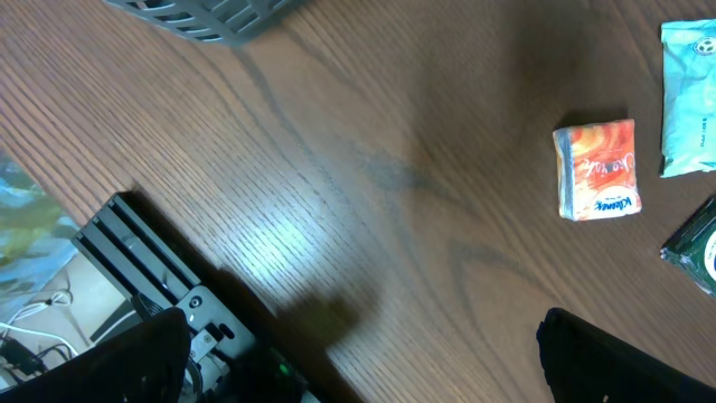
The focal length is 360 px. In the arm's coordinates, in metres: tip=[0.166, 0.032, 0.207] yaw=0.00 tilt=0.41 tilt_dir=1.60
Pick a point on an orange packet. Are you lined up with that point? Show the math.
Orange packet: pixel (595, 147)
Going straight down, the gripper lands at: (363, 228)
Offset right in the picture ≈ 0.173 m
Offset up in the picture ≈ 0.068 m
Picture right, in the arm's axes = (cos(yaw), sin(yaw)) = (cos(0.00), sin(0.00)) = (1.000, 0.000)
Picture up, in the arm's axes = (-sin(yaw), cos(yaw)) = (0.000, 1.000)
Move = offset right × picture right + offset up × picture up = 0.173 × (1.000, 0.000) + 0.068 × (0.000, 1.000) = (0.173, 0.068) m
Target = tip + move = (0.166, 0.032) + (0.173, 0.068) = (0.339, 0.100) m
Distance to move = √(0.173² + 0.068²) = 0.186 m
Lined up (within 0.02 m)? 0.186 ≥ 0.02, so no
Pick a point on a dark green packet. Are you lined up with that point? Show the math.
Dark green packet: pixel (689, 246)
Going straight down, the gripper lands at: (363, 228)
Offset right in the picture ≈ 0.261 m
Offset up in the picture ≈ -0.009 m
Picture right, in the arm's axes = (cos(yaw), sin(yaw)) = (cos(0.00), sin(0.00)) = (1.000, 0.000)
Picture up, in the arm's axes = (-sin(yaw), cos(yaw)) = (0.000, 1.000)
Move = offset right × picture right + offset up × picture up = 0.261 × (1.000, 0.000) + (-0.009) × (0.000, 1.000) = (0.261, -0.009) m
Target = tip + move = (0.166, 0.032) + (0.261, -0.009) = (0.427, 0.023) m
Distance to move = √(0.261² + (-0.009)²) = 0.261 m
Lined up (within 0.02 m)? 0.261 ≥ 0.02, so no
